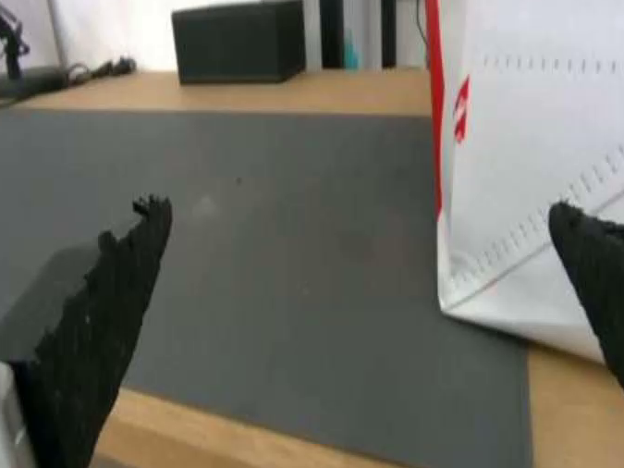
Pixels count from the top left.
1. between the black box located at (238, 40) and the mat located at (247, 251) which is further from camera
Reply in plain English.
Farther: the black box
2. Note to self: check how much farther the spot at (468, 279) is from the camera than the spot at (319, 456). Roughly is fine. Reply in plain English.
That's about 5 cm.
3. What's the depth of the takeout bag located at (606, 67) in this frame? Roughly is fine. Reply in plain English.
18 cm from the camera.
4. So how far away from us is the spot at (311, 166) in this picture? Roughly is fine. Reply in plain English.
Approximately 45 cm.
